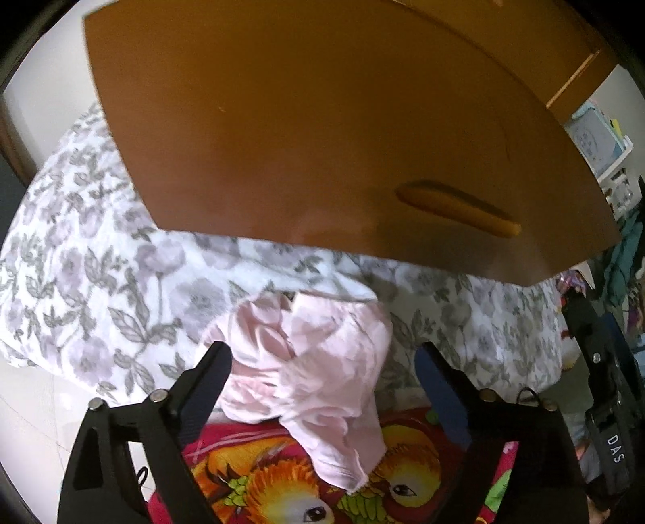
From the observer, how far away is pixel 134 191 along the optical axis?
0.262m

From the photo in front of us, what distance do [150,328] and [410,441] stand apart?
265mm

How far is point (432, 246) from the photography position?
0.504 ft

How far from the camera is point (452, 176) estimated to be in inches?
3.70

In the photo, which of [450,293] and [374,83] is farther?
[450,293]

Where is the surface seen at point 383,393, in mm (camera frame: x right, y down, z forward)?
(70, 132, 251)

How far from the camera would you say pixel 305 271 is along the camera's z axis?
0.946ft

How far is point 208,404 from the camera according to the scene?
0.252 feet

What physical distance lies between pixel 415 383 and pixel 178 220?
0.302 m

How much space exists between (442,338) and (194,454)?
1.054ft

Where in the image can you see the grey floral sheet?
(101, 290)

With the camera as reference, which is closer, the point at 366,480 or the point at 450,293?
the point at 366,480

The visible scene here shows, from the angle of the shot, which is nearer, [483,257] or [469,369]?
[483,257]

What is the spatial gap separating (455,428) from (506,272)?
18.8 centimetres

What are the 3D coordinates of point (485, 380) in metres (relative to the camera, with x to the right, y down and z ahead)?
(0.260, 0.165, 0.303)

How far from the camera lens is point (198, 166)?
0.304 ft

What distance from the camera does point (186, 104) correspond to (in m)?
0.062

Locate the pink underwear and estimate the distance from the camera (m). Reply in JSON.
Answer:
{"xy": [311, 363], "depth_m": 0.144}

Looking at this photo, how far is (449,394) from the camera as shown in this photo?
73 millimetres
